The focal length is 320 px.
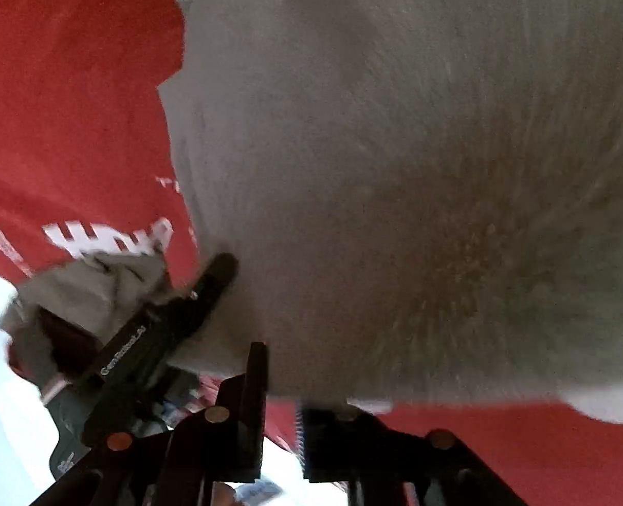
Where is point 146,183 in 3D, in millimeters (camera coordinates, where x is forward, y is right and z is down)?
(406, -235, -104)

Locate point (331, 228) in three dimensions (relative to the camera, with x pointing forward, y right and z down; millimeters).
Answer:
(127, 8, -10)

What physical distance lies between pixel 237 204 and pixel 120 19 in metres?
0.183

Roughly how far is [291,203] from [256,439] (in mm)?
99

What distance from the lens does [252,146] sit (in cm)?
15.0

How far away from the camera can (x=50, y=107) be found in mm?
210

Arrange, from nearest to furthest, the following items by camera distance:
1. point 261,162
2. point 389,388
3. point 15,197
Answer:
point 389,388
point 261,162
point 15,197

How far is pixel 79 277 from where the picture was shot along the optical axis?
2.020 feet

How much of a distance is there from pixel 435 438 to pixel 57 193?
1.742 feet

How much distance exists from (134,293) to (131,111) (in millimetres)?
549

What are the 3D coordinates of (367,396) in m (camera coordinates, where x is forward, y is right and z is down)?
(0.105, 0.021, 0.051)

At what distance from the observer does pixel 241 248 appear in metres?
0.167

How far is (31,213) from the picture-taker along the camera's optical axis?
386 mm

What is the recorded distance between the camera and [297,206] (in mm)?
138

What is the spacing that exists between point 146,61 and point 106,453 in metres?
0.283

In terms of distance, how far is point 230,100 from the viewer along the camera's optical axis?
0.502 feet

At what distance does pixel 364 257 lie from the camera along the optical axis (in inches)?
4.65

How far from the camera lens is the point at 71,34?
0.484ft

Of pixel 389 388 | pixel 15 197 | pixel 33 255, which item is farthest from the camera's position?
pixel 33 255

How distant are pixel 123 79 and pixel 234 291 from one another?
0.230 m

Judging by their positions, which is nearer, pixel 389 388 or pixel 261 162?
pixel 389 388

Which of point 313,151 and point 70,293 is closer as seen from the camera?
point 313,151

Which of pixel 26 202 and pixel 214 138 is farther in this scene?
pixel 26 202
